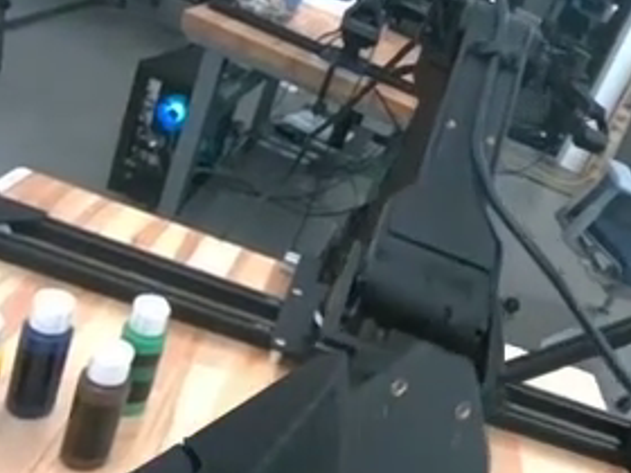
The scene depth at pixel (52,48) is 13 feet.
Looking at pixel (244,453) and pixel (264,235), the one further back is pixel (264,235).
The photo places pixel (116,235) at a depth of 3 feet.
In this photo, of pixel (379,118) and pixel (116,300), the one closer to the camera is pixel (116,300).
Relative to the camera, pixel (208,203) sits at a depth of 8 feet.
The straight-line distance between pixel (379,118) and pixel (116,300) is 4 feet.
